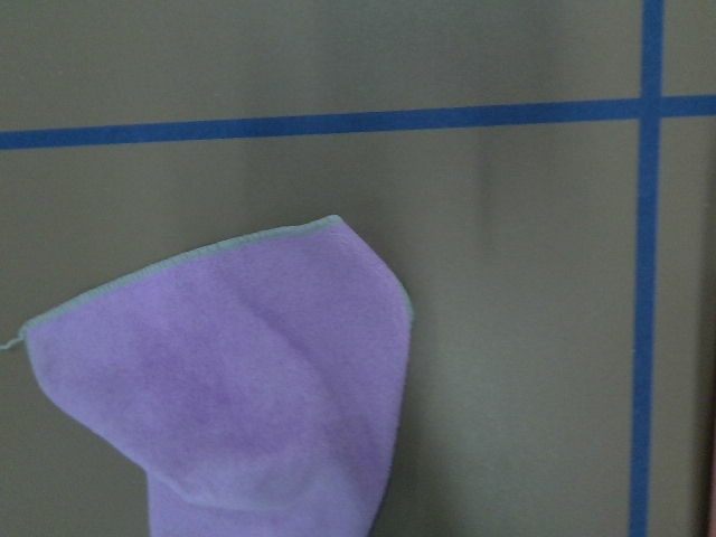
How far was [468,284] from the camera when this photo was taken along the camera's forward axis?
0.276 m

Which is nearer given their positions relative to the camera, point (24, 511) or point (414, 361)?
point (414, 361)

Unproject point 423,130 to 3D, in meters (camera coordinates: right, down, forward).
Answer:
(0.033, -0.071, 0.268)

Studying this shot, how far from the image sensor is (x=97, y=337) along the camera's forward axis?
293 millimetres

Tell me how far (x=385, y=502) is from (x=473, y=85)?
236 millimetres

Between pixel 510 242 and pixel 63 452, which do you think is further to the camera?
pixel 63 452

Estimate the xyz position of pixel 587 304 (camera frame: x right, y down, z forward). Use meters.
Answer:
(0.119, 0.020, 0.270)

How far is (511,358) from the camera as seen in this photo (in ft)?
0.915

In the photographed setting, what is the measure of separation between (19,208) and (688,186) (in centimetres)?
36.5

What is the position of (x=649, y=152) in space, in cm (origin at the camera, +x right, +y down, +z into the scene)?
(14.4, -5.7, 25.6)

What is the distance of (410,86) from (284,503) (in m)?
0.227

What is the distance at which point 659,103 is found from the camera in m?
0.252

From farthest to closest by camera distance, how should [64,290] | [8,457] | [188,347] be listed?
[8,457]
[64,290]
[188,347]

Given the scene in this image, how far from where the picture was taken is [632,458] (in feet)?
0.911

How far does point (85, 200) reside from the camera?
0.296 meters

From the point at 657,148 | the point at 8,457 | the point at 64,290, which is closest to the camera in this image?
the point at 657,148

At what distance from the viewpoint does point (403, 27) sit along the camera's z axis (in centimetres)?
26.2

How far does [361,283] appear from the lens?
272 millimetres

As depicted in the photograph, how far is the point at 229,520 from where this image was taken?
281 millimetres

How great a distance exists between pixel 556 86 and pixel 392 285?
0.129 metres

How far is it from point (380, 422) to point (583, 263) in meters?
0.135

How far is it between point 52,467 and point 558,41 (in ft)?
1.252

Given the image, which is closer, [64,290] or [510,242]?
[510,242]
